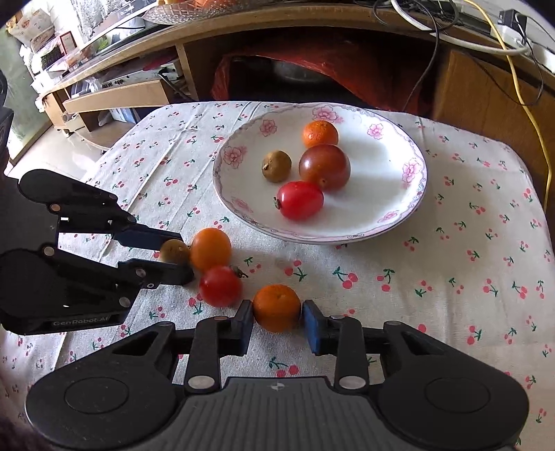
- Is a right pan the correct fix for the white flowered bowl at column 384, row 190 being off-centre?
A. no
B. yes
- B
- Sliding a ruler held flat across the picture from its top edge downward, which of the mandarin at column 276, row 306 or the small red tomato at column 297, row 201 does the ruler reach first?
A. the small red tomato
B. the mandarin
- A
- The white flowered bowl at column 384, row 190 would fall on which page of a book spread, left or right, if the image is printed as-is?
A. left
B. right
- B
